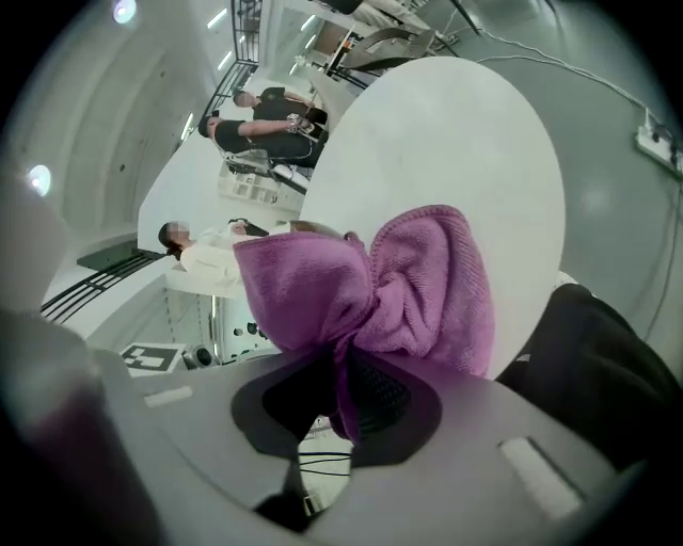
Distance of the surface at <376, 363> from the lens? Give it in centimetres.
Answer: 8.1 centimetres
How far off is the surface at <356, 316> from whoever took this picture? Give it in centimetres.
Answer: 10.3 centimetres
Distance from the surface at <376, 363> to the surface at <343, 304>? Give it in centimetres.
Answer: 4.1 centimetres
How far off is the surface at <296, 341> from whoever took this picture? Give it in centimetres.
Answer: 10.8 centimetres
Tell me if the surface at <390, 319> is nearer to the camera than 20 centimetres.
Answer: yes
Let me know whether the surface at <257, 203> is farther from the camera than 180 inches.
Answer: no
